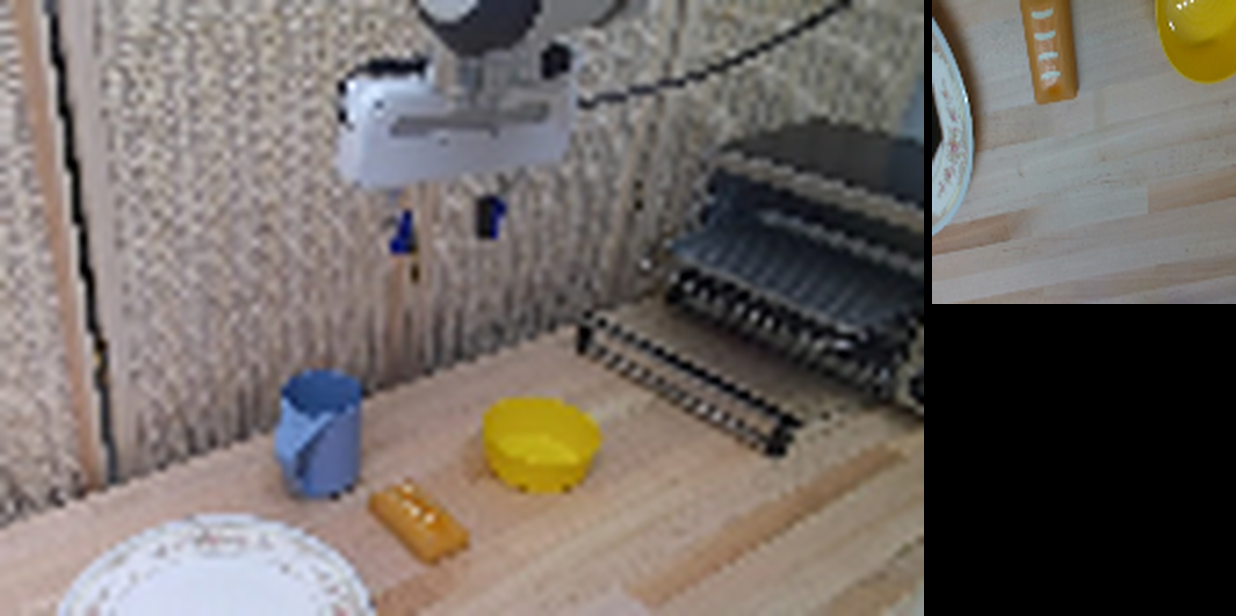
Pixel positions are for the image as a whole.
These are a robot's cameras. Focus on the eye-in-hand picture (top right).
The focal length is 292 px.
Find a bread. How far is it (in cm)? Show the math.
Pixel: (1049, 48)
Endpoints: (1028, 53), (1072, 46)
Apparent span = sqrt((1072 - 1028)**2 + (53 - 46)**2) = 45 px
True span ~ 4.7 cm
Distance from the camera = focal length * true span / apparent span = 292 * 4.7 / 45 = 30.5 cm
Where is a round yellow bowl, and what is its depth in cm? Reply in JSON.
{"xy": [1203, 36], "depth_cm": 32.6}
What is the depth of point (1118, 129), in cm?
36.6
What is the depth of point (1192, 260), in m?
0.439
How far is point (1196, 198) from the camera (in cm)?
40.1
